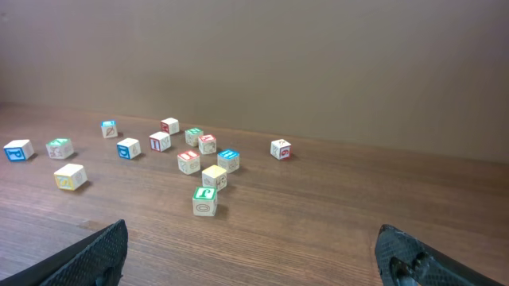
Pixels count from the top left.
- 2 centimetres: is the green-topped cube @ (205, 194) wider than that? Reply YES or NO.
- YES
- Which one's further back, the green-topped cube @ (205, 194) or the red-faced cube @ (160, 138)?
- The red-faced cube.
